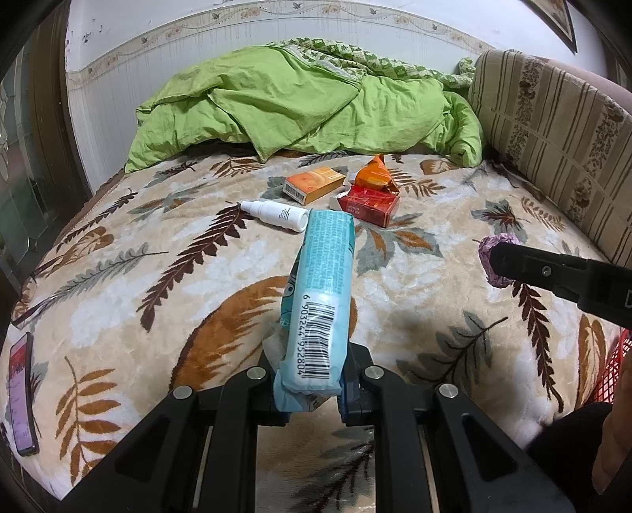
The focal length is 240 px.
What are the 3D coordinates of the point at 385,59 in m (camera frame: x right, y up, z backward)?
(0.236, 0.681, -0.576)

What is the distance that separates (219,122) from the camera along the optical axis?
1.519 ft

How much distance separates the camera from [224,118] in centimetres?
45.9

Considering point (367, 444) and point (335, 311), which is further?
point (367, 444)

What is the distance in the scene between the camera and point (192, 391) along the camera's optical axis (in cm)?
6.5

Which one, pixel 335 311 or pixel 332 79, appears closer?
pixel 335 311

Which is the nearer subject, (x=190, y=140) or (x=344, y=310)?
(x=344, y=310)

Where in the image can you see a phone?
(22,389)

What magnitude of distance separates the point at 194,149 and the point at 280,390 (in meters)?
0.68

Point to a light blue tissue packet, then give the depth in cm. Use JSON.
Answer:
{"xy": [322, 300], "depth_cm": 8.0}

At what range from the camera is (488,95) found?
17.94 inches

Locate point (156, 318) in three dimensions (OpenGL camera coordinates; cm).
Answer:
(-14.7, -5.2, -18.7)

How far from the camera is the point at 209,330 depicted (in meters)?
0.18

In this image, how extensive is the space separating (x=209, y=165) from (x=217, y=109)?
0.14 meters

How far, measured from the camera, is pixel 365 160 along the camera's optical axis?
526 mm

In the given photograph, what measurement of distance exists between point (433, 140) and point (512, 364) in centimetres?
69.5

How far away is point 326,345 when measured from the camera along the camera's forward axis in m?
0.07

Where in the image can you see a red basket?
[610,371]

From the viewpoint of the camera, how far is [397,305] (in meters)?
0.20

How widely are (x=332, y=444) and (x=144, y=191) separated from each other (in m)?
0.57
